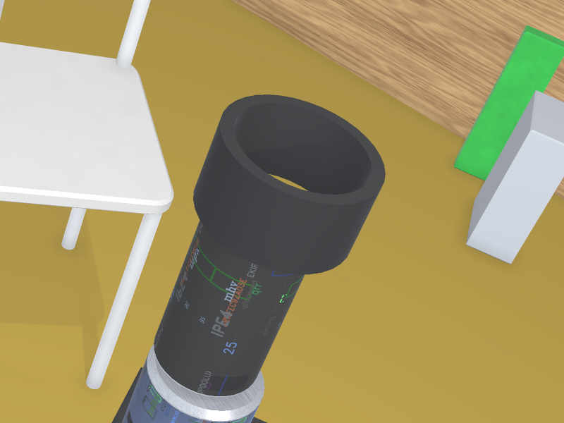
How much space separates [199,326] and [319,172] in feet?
0.360

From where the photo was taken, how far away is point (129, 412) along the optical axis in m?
0.725

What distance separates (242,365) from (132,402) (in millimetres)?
87

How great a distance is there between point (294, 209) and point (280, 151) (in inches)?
3.41

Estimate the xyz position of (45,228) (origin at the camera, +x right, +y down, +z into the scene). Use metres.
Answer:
(-0.497, 0.035, 2.478)

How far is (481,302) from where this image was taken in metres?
2.791

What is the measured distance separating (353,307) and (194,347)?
1.967 m

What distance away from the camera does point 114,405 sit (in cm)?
216.6

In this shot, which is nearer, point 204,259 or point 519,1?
point 204,259

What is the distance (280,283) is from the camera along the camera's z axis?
0.639 metres

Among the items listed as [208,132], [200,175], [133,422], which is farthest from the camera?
[208,132]

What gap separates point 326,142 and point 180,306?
12.4cm

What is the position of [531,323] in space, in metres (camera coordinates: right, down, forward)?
(0.593, 0.265, 2.797)

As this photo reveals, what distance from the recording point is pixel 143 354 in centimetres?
228.9

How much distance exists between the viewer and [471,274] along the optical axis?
286.8 centimetres

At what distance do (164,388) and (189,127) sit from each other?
2.286 m

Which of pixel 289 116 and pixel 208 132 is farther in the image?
pixel 208 132

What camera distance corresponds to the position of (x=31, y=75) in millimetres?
2066

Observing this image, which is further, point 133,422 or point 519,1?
point 519,1

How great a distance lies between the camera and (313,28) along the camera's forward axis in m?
3.456

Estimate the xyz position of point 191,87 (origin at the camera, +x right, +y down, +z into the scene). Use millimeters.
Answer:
(-238, -327, 3097)

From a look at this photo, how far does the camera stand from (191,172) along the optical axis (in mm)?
2805

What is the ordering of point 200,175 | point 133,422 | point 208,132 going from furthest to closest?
point 208,132
point 133,422
point 200,175
